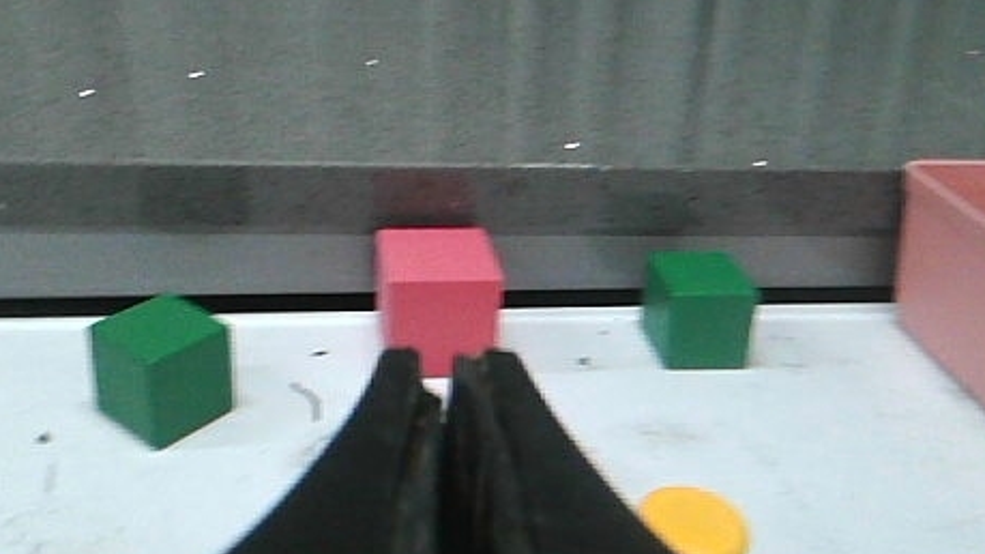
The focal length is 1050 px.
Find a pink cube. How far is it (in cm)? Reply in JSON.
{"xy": [438, 271], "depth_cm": 54.5}
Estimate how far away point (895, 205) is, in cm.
63.6
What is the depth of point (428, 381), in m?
0.558
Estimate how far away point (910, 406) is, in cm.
56.0
